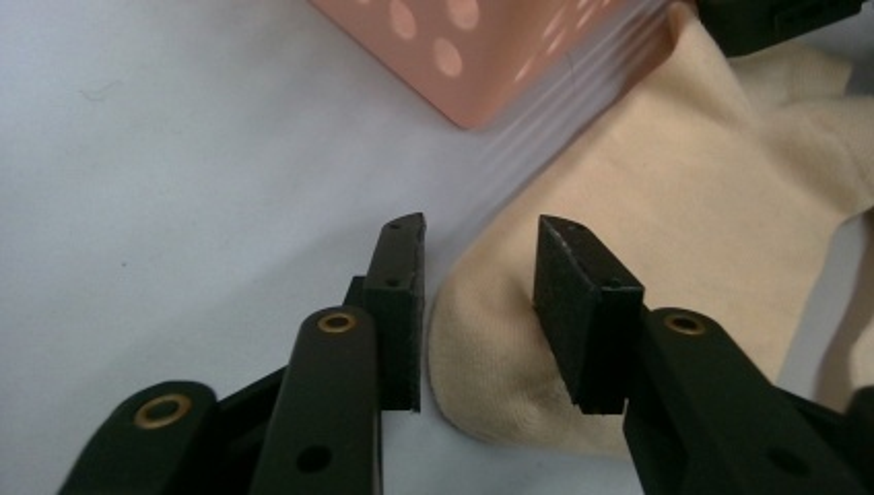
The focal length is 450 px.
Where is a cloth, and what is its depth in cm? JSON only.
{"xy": [714, 180], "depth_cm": 14.2}
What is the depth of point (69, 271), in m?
0.096
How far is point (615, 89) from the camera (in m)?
0.148
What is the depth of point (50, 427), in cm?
8.5
